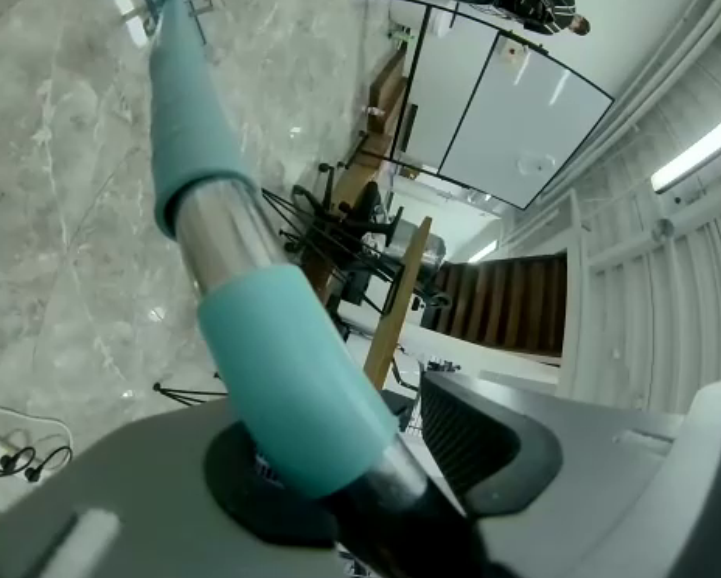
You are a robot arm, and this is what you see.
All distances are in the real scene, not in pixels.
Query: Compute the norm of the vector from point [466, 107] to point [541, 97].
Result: About 0.51m.
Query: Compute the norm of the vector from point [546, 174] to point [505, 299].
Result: About 1.89m.
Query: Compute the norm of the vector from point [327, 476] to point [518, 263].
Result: About 3.53m.
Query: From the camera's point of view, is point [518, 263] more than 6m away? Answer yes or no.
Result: No.
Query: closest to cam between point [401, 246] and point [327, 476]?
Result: Point [327, 476].
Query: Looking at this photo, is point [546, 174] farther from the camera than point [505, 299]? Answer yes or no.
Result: No.
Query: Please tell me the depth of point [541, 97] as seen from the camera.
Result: About 0.93m.
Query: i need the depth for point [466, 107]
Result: About 1.22m.
